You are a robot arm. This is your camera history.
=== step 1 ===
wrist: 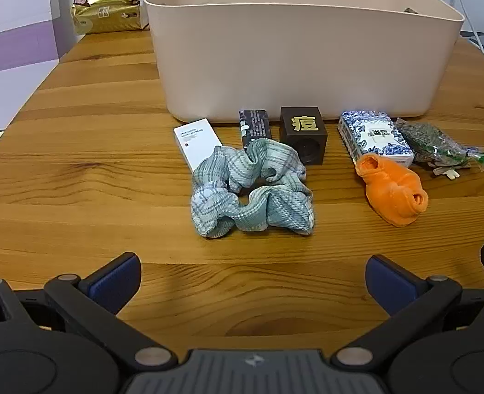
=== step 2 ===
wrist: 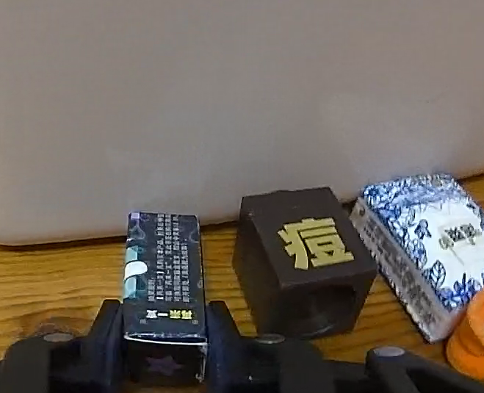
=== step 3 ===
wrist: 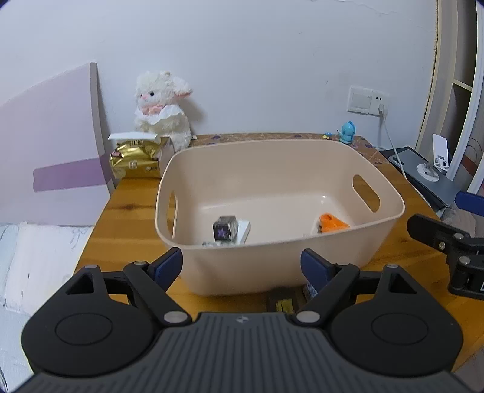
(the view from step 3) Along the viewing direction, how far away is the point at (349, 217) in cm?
About 36.1 cm
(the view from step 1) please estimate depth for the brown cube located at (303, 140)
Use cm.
About 25.8 cm
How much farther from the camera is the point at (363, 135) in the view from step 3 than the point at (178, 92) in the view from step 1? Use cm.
43.5 cm
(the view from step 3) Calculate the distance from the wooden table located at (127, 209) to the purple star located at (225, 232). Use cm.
About 23.8 cm
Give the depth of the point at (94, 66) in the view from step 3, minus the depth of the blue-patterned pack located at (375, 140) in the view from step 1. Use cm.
21.6 cm
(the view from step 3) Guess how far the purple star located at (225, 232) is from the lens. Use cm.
About 28.8 cm
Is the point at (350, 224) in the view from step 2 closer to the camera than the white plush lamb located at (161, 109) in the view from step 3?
Yes
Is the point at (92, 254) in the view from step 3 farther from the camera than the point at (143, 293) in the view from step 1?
Yes
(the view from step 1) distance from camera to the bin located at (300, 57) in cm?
About 25.1 cm
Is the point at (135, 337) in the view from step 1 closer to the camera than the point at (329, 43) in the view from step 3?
Yes
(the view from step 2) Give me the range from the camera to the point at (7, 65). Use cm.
About 13.2 cm
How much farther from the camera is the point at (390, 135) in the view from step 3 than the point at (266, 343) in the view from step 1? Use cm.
53.6 cm
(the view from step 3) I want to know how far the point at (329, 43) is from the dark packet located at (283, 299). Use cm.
About 66.6 cm
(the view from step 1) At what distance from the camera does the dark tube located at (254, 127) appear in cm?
About 27.1 cm
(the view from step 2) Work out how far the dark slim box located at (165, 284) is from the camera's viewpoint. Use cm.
About 14.9 cm
